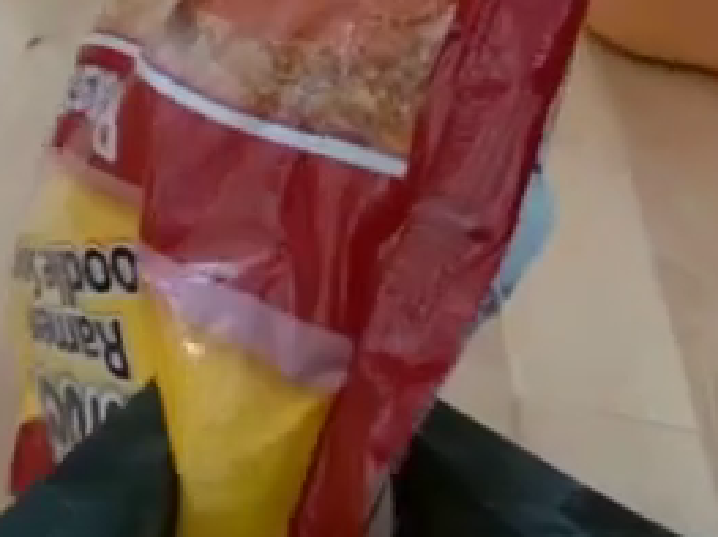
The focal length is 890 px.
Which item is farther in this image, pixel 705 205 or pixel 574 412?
pixel 705 205

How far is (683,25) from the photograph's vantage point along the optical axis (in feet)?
1.10

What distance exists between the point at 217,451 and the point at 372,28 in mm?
42

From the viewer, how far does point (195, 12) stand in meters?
0.10

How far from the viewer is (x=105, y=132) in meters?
0.11

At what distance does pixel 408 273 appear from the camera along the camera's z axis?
0.08 m

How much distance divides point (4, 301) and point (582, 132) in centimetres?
19.9

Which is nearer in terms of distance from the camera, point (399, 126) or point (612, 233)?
point (399, 126)

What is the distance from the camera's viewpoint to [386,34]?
0.08 m

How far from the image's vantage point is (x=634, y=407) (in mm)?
231

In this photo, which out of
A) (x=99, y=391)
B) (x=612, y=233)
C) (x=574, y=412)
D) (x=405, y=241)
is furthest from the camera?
(x=612, y=233)

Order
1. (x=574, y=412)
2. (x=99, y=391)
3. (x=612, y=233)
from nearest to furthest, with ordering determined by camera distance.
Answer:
1. (x=99, y=391)
2. (x=574, y=412)
3. (x=612, y=233)

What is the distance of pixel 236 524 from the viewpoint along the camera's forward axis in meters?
0.08

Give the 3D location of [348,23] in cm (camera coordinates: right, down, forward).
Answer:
(-0.1, -2.3, 8.6)

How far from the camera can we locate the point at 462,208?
3.10 inches

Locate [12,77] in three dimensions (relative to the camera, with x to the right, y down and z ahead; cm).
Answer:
(-11.0, -6.1, 26.6)

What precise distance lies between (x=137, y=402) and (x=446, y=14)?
5.1 cm

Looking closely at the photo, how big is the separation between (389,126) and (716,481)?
0.17 metres

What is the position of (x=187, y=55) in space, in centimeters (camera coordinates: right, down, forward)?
(-1.9, -2.4, 9.6)

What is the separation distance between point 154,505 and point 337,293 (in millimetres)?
25

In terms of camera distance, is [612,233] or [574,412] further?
[612,233]

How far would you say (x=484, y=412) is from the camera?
0.22m

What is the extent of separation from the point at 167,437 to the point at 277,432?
1.2cm
